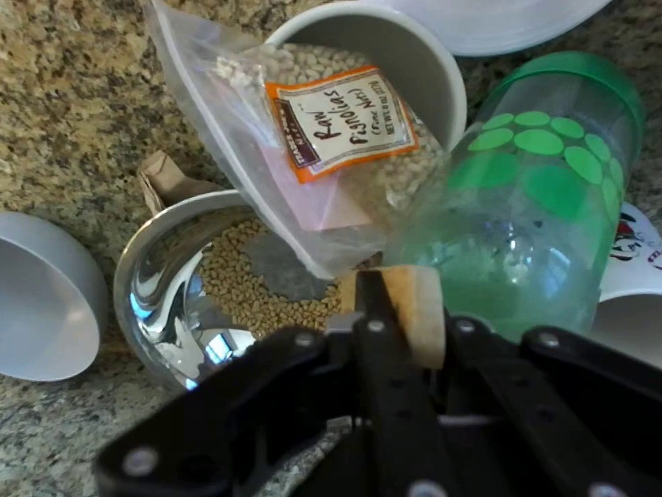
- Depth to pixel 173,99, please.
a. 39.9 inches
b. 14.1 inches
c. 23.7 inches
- b
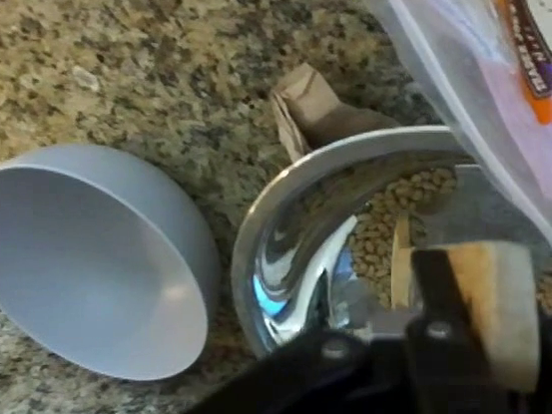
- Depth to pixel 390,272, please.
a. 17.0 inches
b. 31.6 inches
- a
